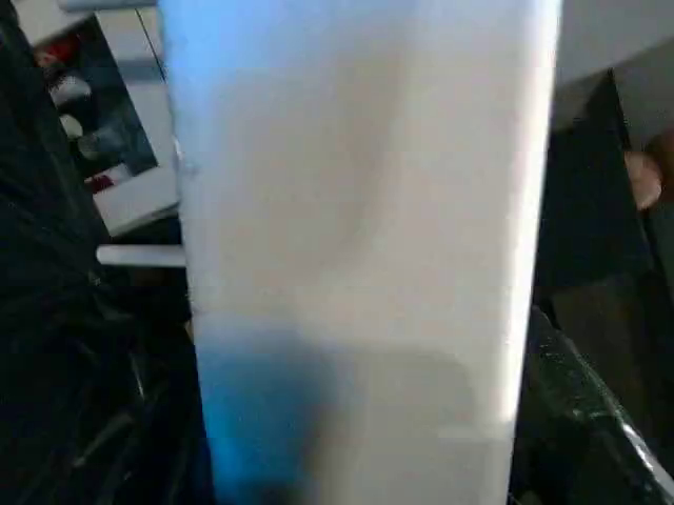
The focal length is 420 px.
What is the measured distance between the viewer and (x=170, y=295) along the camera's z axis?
64.8 centimetres

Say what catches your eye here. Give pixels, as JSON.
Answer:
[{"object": "table", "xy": [358, 211]}]
